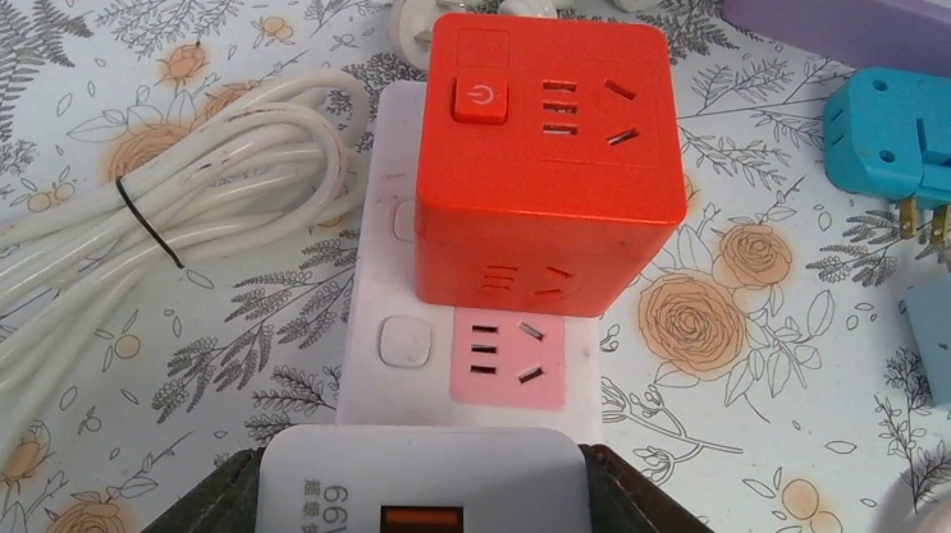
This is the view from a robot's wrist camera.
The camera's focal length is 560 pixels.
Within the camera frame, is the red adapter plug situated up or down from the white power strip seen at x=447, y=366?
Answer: up
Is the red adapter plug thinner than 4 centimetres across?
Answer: No.
